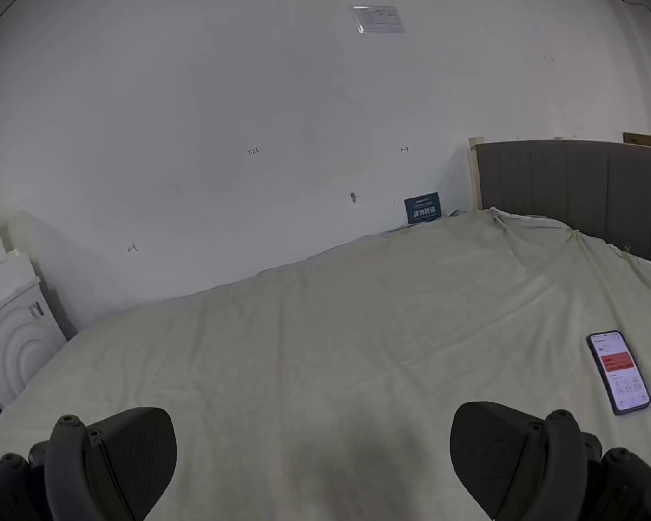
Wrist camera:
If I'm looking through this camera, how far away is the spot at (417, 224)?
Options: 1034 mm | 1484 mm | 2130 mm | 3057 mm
1034 mm
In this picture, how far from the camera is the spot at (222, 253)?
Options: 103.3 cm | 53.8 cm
103.3 cm
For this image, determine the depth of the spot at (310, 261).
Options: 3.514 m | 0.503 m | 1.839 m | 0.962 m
0.962 m
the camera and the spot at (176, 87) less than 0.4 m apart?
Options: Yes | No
No
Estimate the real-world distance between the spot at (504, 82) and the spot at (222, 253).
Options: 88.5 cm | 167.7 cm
167.7 cm
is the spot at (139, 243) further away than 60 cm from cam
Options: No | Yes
Yes
